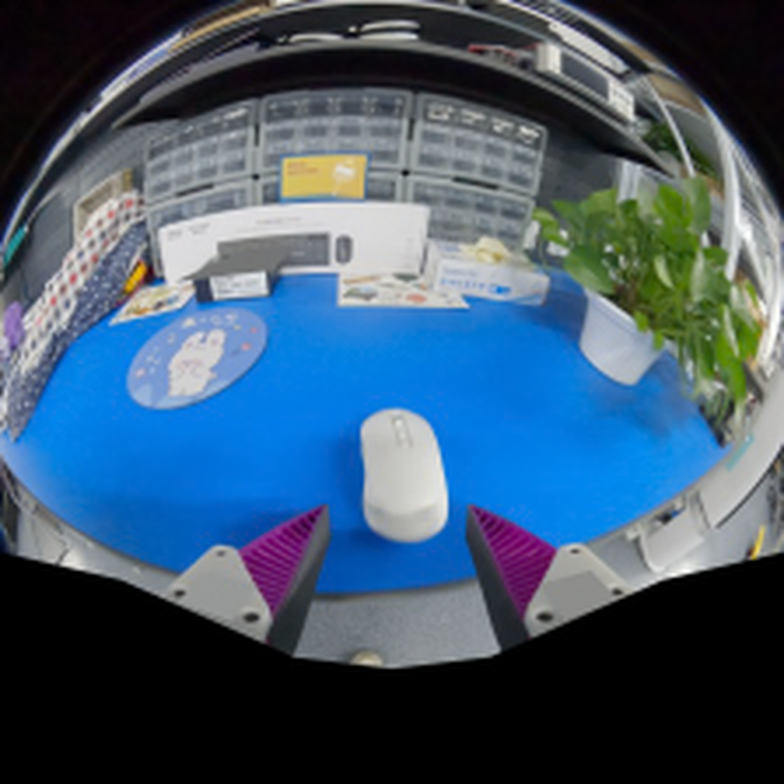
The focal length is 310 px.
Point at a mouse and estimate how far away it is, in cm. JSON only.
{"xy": [407, 498], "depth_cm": 19.1}
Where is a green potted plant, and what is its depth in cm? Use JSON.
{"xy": [645, 299], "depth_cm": 29.0}
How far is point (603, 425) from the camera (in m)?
0.30
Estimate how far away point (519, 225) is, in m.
0.55
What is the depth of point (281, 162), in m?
0.37
